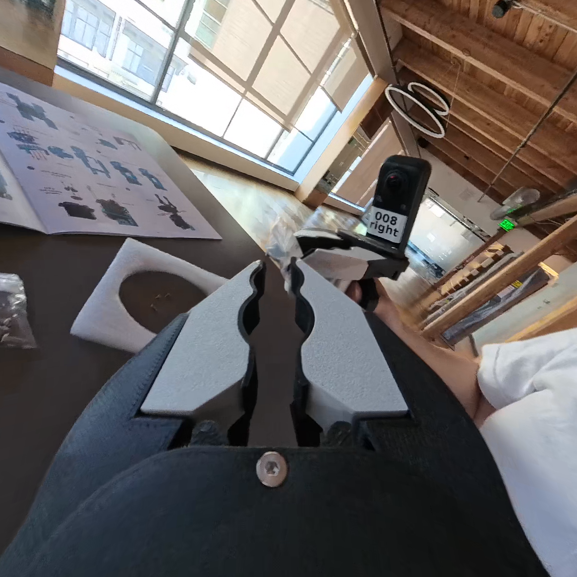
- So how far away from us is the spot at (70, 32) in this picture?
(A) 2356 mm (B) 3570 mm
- (A)
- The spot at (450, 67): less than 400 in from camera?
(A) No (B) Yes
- (B)
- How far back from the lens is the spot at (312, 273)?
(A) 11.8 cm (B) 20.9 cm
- (A)
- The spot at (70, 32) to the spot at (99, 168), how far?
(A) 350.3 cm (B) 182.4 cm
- (A)
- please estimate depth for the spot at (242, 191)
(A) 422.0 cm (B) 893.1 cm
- (A)
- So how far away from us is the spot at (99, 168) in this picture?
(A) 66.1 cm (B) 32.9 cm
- (B)
